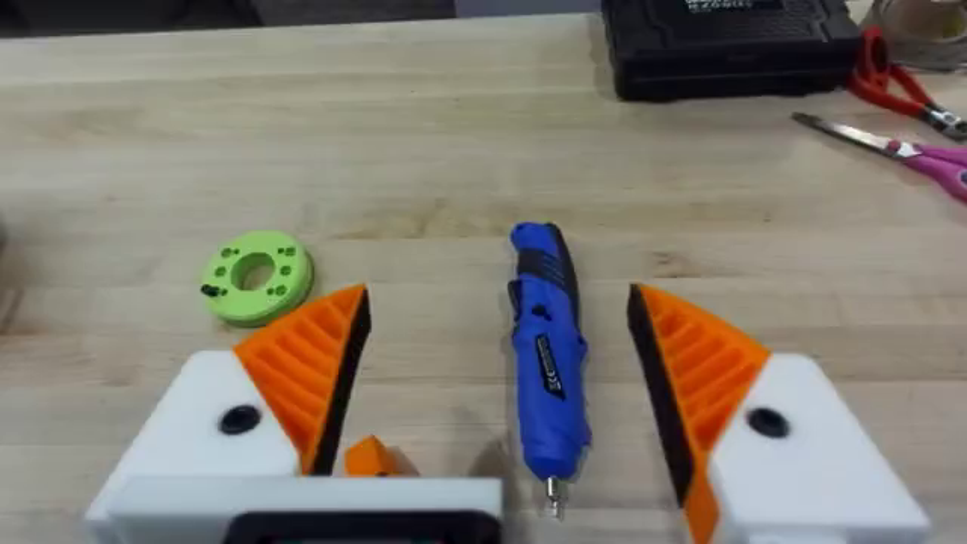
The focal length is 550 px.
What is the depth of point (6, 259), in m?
0.520
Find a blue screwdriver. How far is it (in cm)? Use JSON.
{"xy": [549, 340], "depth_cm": 40.2}
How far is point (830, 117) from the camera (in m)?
0.543
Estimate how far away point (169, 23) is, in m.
1.203
